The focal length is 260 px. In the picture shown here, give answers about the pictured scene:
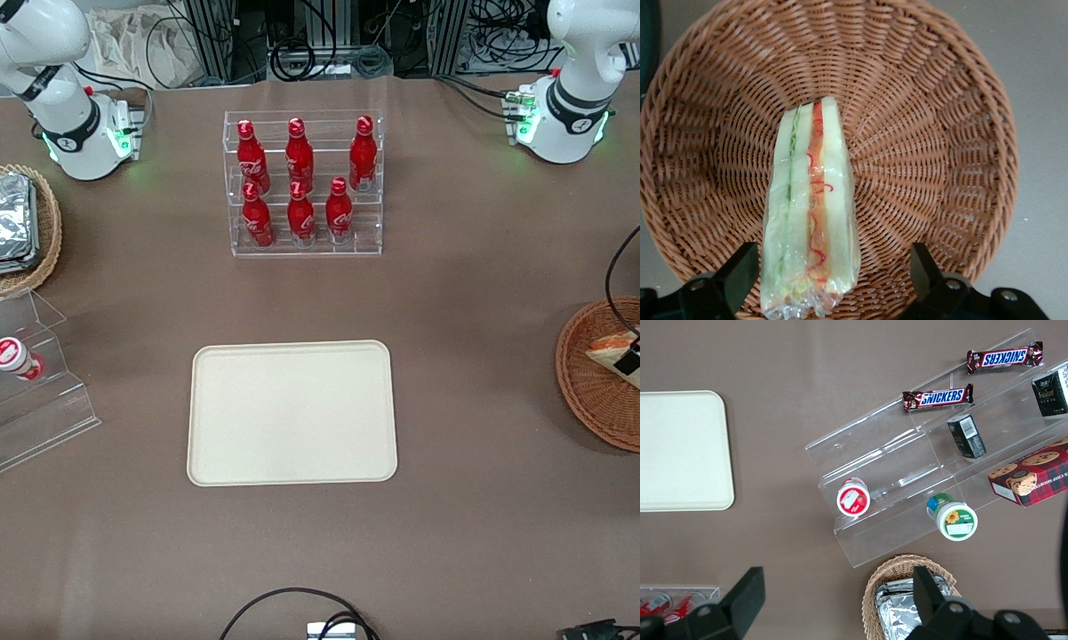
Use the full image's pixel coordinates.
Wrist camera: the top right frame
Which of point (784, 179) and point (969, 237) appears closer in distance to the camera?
point (784, 179)

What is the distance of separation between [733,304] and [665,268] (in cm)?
20.7

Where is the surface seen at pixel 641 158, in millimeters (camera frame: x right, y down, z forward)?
(-160, -4, 193)

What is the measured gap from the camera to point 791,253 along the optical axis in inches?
5.40

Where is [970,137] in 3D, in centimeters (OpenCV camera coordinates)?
(9.4, -2.1, 21.4)

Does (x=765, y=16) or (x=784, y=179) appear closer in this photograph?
(x=784, y=179)

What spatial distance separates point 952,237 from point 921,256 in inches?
4.43

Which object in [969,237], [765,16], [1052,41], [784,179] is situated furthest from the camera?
[1052,41]

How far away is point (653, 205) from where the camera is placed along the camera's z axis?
199 mm

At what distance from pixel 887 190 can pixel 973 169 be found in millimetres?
75

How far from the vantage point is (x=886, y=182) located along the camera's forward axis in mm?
234

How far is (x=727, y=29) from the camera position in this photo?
18.8cm

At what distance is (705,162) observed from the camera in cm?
23.1

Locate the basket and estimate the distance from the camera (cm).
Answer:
(935, 133), 23.1 cm

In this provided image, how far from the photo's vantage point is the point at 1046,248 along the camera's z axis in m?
0.27

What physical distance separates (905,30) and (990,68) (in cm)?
6.9

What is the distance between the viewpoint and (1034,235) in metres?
0.26

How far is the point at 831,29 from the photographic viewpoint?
20.9 cm
